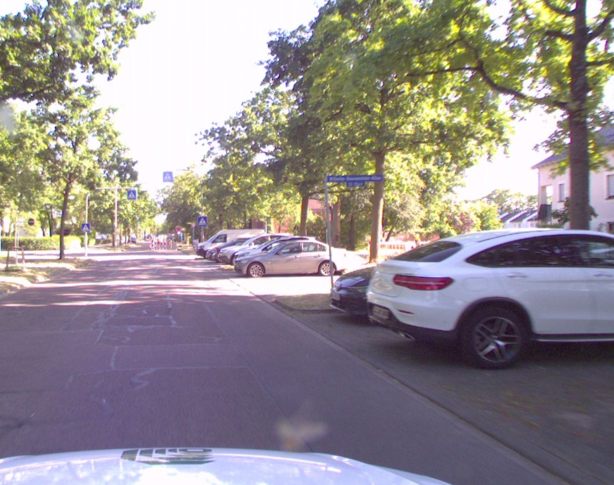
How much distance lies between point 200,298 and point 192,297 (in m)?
0.41

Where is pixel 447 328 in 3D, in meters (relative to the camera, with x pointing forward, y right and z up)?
(7.19, 1.50, -0.99)

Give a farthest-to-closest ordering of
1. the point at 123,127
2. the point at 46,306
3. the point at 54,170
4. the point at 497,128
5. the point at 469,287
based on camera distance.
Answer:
1. the point at 123,127
2. the point at 54,170
3. the point at 497,128
4. the point at 46,306
5. the point at 469,287

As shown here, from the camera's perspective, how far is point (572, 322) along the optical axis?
7579 mm

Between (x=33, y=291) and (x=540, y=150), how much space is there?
572 inches

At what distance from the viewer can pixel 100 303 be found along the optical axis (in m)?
12.5

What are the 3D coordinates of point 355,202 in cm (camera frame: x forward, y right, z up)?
(5291, 358, 352)

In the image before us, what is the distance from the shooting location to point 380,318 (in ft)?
25.9

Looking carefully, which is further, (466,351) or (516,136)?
(516,136)

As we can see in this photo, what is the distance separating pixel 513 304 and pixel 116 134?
29.4 meters

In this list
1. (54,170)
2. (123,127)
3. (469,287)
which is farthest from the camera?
(123,127)

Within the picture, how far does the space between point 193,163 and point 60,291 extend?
36.9 metres

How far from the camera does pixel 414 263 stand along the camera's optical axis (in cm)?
747

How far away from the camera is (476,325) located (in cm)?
722

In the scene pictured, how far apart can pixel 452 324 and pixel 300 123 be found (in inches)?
772

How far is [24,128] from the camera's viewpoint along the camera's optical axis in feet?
100

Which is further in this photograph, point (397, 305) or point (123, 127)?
point (123, 127)

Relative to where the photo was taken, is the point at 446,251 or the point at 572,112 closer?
the point at 446,251

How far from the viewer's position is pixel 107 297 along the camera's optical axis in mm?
13642

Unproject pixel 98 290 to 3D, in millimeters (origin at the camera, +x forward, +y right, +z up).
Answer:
(15623, -6232, -1432)

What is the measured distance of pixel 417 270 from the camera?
7.22 metres

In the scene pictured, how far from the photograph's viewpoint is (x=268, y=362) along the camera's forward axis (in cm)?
688

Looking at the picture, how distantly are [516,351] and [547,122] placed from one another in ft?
39.8
